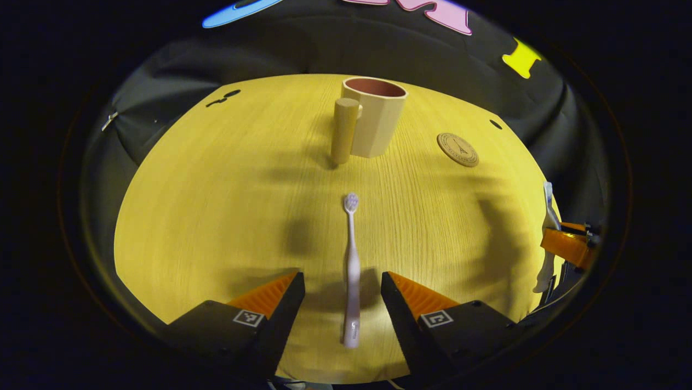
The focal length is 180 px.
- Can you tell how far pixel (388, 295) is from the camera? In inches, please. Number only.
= 4.6
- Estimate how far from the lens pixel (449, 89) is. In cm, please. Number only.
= 40.7
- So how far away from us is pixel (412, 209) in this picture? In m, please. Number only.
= 0.192
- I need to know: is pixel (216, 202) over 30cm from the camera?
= No.
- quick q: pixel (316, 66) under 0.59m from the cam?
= Yes.
